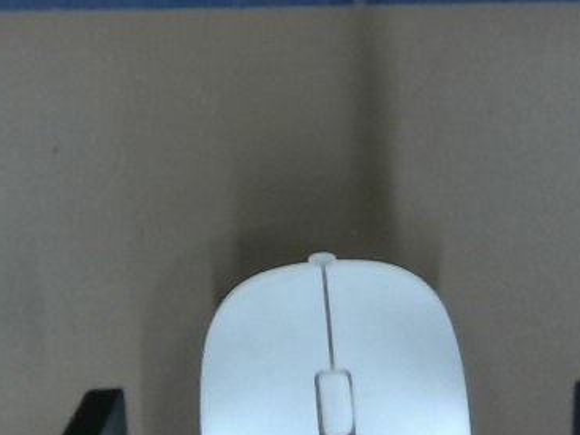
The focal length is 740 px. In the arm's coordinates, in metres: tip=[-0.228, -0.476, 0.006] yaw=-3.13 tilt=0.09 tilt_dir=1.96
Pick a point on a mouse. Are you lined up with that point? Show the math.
Mouse: at (334, 388)
Where the gripper would land: (344, 400)
Error right in the image ≈ -0.003 m
Error up in the image ≈ 0.008 m
Image right, in the arm's axes = (cos(yaw), sin(yaw)) = (cos(-3.13), sin(-3.13)) = (-1.000, -0.012)
Image up, in the arm's axes = (-sin(yaw), cos(yaw)) = (0.012, -1.000)
Move = error right × image right + error up × image up = -0.003 × (-1.000, -0.012) + 0.008 × (0.012, -1.000) = (0.003, -0.008) m
Goal = tip + move = (-0.228, -0.476) + (0.003, -0.008) = (-0.225, -0.484) m
Length of the move = √(0.003² + (-0.008)²) = 0.009 m
Lined up (within 0.02 m)? 0.009 < 0.02, so yes
